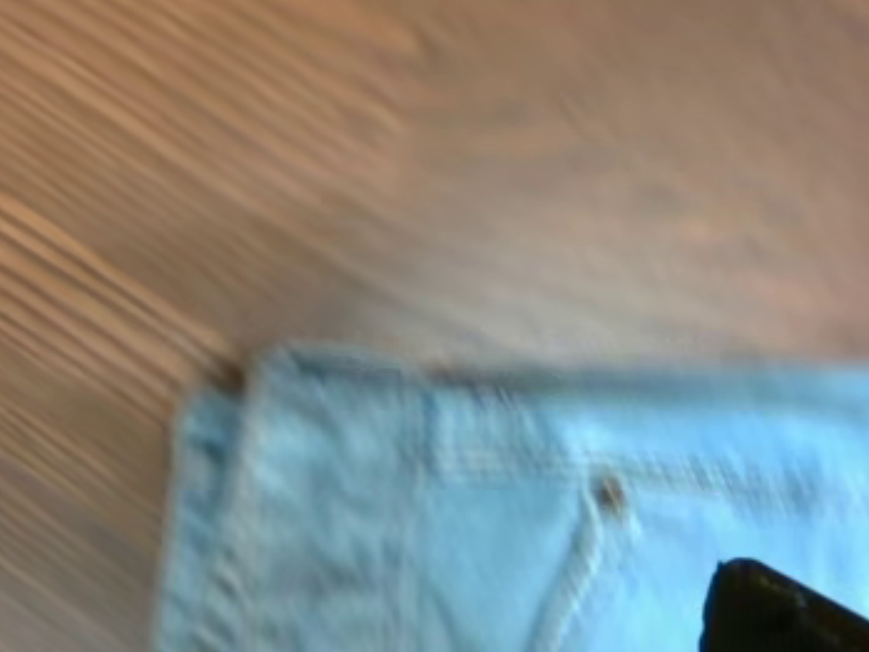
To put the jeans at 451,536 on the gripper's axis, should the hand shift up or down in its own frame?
down
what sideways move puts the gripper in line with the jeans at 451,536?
right by 4.1cm
